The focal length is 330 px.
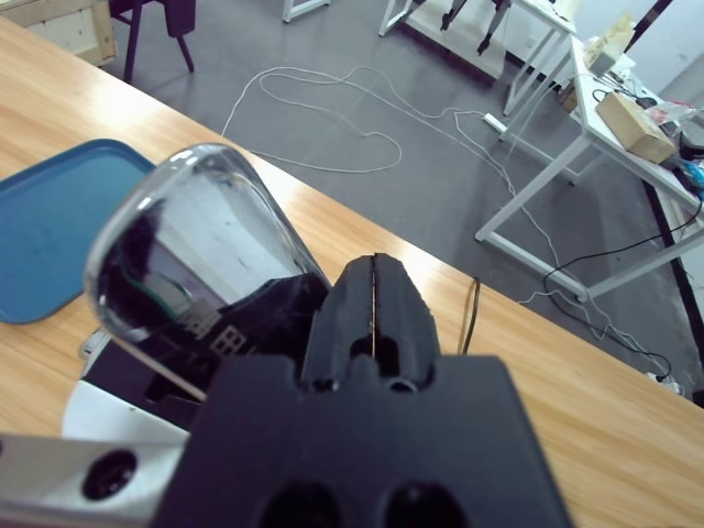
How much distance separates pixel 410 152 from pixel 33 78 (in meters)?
1.870

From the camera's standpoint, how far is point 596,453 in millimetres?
459

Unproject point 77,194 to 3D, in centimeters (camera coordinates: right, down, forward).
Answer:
(-33.9, -10.2, 38.5)

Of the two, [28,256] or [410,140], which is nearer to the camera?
[28,256]

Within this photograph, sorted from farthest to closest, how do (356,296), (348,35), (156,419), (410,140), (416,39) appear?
(416,39) → (348,35) → (410,140) → (156,419) → (356,296)

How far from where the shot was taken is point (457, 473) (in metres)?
0.043

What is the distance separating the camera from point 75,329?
1.040 ft

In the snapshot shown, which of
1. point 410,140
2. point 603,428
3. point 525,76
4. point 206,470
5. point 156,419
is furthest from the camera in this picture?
point 525,76

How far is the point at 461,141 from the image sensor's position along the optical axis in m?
2.357

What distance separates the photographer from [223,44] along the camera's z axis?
1.923 metres

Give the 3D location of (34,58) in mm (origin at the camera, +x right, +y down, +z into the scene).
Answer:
(-492, -333, 462)

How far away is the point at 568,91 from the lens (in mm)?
3385

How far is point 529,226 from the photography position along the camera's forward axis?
2104mm

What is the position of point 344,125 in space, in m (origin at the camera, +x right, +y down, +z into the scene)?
(-0.096, -0.914, 1.942)

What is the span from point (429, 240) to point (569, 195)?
61.53 inches

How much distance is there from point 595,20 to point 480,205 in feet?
9.004

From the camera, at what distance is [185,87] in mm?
1620

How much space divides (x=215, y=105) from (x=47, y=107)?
1399 mm

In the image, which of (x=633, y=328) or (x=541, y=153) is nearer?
(x=633, y=328)

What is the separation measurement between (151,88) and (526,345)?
1.910 meters

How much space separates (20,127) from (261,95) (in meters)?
1.640

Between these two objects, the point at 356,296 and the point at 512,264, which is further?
the point at 512,264

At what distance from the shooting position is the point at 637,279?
2.268m
